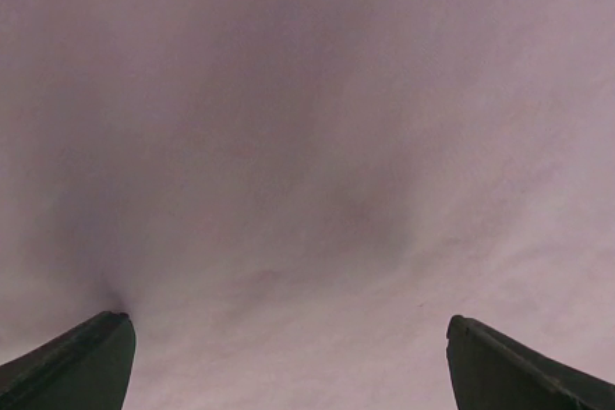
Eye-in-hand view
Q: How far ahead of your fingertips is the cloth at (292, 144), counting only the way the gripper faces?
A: 0.032 metres
